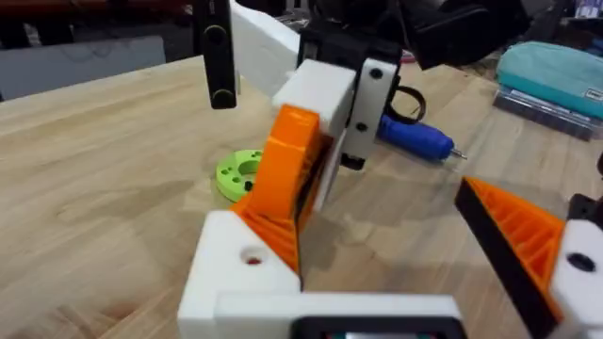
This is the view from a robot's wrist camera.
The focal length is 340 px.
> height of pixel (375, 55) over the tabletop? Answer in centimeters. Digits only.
21.7
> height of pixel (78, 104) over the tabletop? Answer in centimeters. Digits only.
0.0
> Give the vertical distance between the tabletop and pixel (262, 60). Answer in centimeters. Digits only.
18.1
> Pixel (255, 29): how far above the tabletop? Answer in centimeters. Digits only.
20.2
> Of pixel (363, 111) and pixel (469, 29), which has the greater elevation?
pixel (469, 29)
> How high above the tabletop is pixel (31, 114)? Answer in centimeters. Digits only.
0.0
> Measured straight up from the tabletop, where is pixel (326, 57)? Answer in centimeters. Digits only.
21.0
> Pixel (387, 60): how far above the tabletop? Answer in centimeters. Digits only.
21.7
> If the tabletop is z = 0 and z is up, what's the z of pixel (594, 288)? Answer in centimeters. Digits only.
22.0
